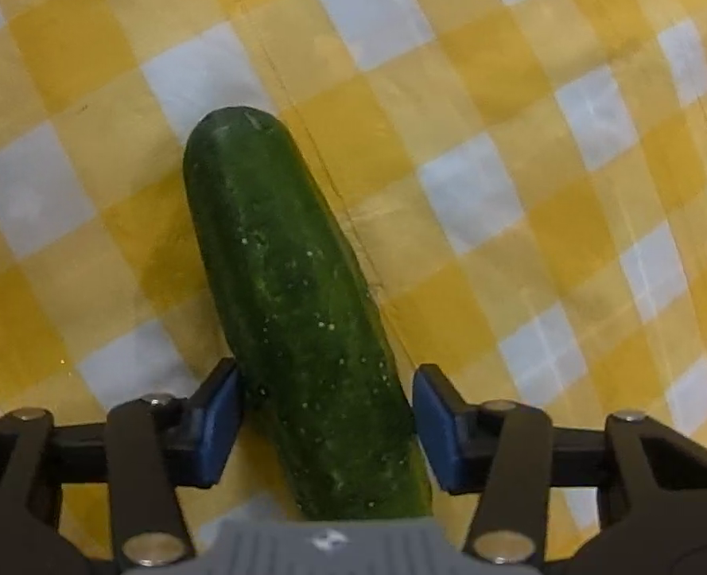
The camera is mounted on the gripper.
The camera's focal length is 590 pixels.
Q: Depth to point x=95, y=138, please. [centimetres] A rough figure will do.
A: about 15 cm
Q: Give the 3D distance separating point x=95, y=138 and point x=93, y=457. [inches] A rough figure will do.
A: about 4 in
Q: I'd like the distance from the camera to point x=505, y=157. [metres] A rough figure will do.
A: about 0.18 m
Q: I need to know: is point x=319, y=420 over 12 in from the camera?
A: no
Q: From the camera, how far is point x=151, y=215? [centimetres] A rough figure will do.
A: about 15 cm
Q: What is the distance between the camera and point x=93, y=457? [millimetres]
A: about 87 mm
